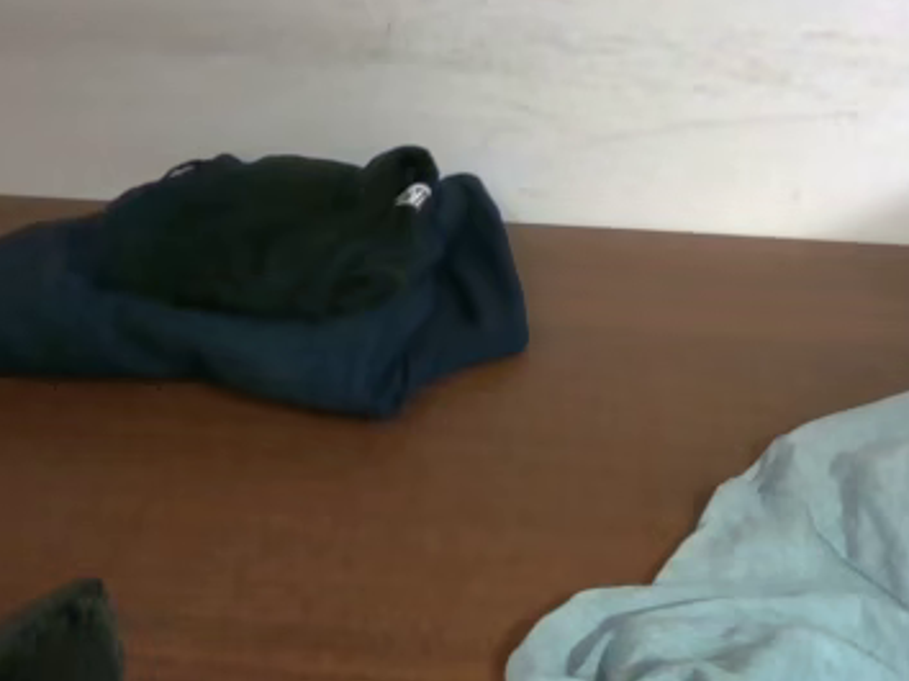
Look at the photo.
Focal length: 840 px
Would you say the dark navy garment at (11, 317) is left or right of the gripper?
Left.
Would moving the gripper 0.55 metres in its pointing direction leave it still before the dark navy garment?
No.
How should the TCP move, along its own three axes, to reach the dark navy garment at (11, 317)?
Left by 0.258 metres; down by 0.106 metres; forward by 0.298 metres.
